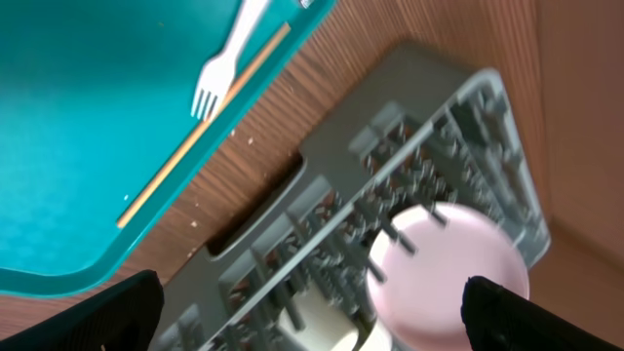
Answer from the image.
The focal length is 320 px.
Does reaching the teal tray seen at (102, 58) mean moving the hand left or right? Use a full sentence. To bring the tool in line with the teal tray seen at (102, 58), nudge it left.
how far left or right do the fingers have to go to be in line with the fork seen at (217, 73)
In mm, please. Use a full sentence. The lateral move that lines the hand up with the fork seen at (217, 73) is 77 mm left.
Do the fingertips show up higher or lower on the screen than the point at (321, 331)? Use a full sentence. In the photo, the fingertips appear higher than the point at (321, 331).
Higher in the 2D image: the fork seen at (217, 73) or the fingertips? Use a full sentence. In the 2D image, the fork seen at (217, 73) appears higher than the fingertips.
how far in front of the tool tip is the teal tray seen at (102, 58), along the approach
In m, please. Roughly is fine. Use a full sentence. The teal tray seen at (102, 58) lies ahead of the gripper tips, along the gripper axis, by 0.17 m.
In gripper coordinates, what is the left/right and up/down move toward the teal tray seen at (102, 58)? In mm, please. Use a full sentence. It's 151 mm left and 49 mm up in the gripper's frame.
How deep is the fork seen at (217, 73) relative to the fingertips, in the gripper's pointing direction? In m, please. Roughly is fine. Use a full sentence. The approach-axis offset between the TCP and the fork seen at (217, 73) is 0.20 m.
